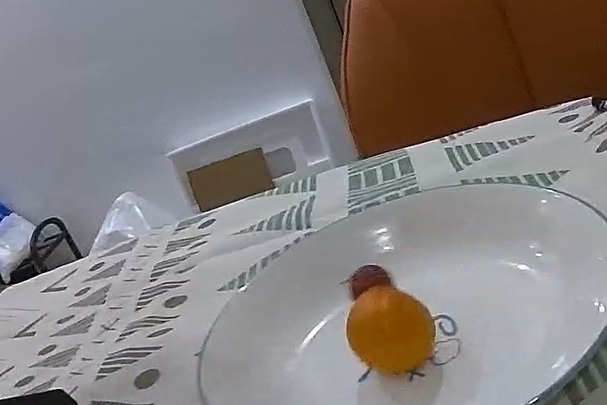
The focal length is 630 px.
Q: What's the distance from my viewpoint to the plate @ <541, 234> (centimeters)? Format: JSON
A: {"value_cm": 32.1}
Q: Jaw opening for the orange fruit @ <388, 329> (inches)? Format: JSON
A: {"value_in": 1.7}
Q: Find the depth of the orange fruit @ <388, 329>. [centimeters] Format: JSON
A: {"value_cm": 29.0}
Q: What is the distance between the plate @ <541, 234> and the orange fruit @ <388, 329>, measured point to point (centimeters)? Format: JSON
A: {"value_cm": 10.0}
